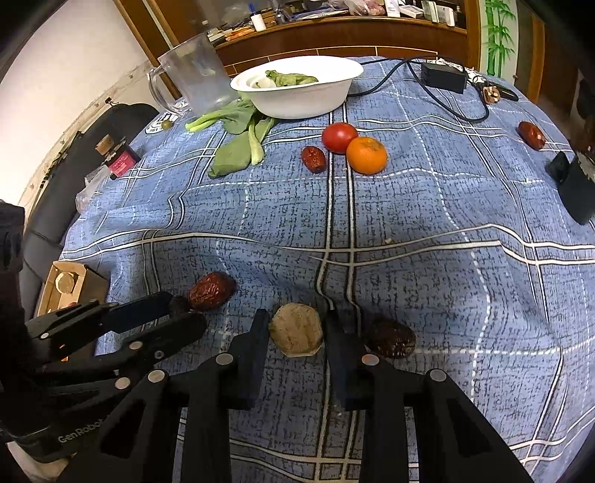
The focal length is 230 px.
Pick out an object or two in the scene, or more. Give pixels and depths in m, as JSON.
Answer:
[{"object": "tomato", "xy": [339, 137], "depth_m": 0.168}, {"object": "date", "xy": [313, 159], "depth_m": 0.174}, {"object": "table", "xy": [427, 207], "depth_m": 0.139}, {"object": "mandarin", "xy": [366, 155], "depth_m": 0.153}]

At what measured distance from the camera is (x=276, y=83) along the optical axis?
0.730ft

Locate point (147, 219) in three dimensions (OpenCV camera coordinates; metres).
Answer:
(-0.159, -0.040, 0.208)

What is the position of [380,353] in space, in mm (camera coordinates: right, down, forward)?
(44, 50, 104)

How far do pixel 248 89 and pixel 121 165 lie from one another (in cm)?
28.8

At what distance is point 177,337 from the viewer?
10.7 centimetres

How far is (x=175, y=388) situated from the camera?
0.060 m

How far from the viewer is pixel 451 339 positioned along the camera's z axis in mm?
95

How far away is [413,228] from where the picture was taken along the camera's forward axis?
0.135 meters

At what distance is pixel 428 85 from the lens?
218mm

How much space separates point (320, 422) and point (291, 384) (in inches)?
1.09

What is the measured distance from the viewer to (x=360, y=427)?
92mm

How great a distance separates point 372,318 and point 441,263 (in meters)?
0.046

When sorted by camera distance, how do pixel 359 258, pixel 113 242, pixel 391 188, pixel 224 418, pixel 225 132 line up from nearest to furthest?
pixel 224 418 → pixel 359 258 → pixel 391 188 → pixel 113 242 → pixel 225 132

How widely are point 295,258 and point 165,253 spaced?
4.18 inches

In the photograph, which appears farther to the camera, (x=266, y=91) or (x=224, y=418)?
(x=266, y=91)

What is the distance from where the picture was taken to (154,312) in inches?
5.45

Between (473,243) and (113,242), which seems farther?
(113,242)
